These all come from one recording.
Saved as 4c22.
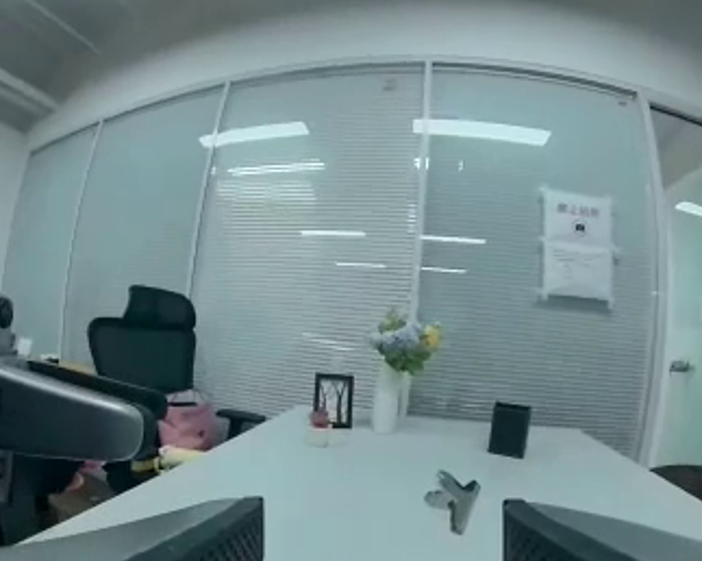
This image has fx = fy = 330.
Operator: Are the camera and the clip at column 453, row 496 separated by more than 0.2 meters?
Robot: yes
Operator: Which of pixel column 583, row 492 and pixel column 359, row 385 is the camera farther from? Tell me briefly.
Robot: Pixel column 359, row 385 is further away.
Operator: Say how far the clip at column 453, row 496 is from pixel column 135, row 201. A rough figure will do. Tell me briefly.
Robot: Close to 2.1 meters.
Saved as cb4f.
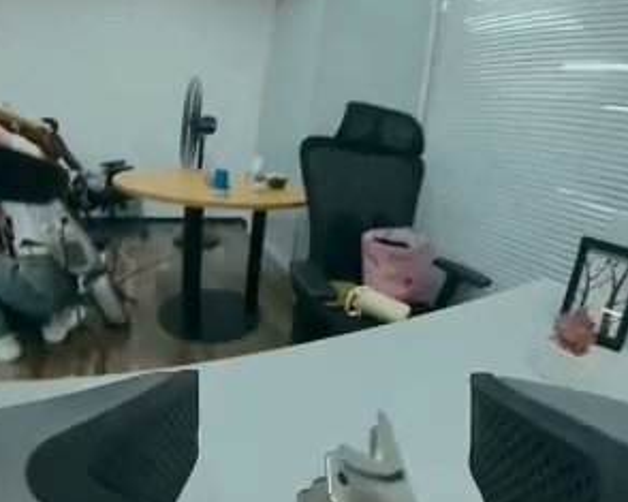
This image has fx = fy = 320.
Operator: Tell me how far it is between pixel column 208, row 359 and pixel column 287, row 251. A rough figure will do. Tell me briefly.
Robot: Just about 1.2 meters.
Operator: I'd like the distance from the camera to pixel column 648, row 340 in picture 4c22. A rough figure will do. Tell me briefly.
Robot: Looks like 1.1 meters.
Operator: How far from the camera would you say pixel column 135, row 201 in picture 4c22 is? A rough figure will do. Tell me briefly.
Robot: It's about 1.8 meters away.
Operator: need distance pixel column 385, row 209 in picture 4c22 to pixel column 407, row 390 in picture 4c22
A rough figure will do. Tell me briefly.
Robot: That's roughly 0.8 meters.
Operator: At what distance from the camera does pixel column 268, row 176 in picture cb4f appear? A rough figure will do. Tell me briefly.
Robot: Close to 1.6 meters.
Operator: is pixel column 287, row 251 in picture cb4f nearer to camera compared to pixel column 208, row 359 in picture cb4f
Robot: no
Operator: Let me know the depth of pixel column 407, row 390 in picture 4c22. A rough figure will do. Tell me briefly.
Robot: Maybe 1.3 meters.
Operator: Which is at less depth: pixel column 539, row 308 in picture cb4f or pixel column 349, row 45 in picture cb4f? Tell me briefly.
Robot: Pixel column 539, row 308 in picture cb4f is closer.
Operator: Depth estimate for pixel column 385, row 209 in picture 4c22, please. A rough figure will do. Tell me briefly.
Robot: Pixel column 385, row 209 in picture 4c22 sits about 1.4 meters away.
